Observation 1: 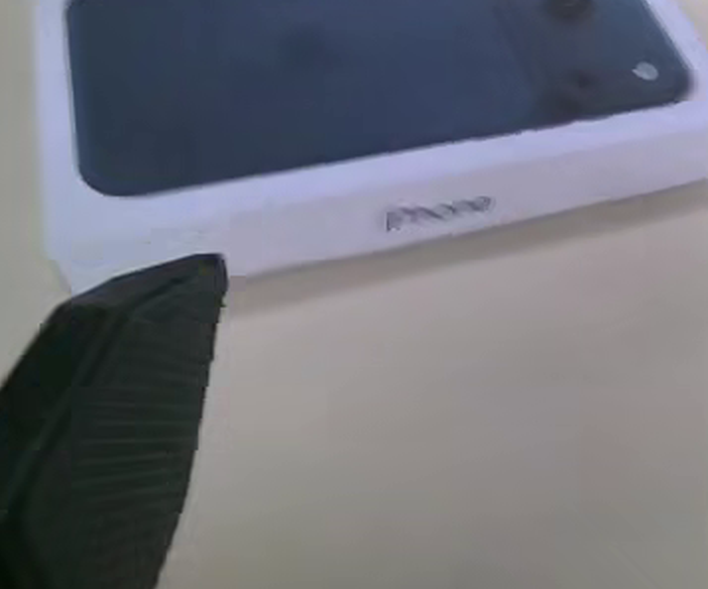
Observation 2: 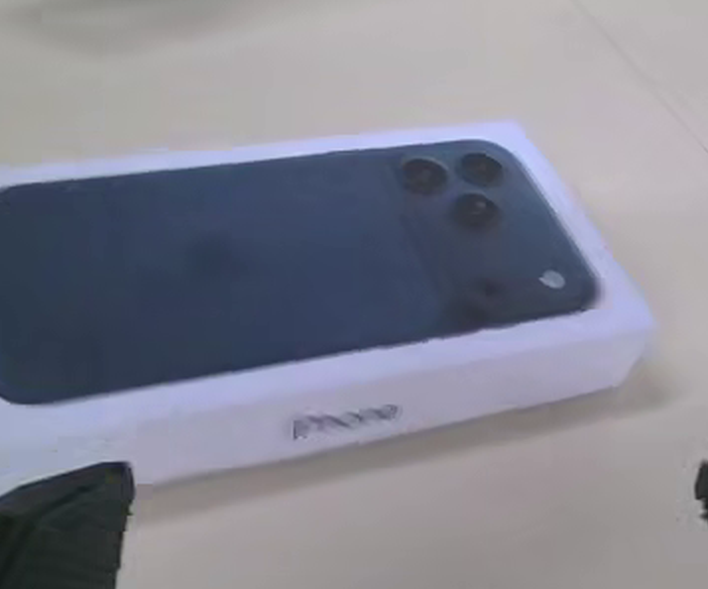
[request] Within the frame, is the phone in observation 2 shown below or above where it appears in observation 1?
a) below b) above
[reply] a
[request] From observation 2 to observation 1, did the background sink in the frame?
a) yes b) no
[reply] b
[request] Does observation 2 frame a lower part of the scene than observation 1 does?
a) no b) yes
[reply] a
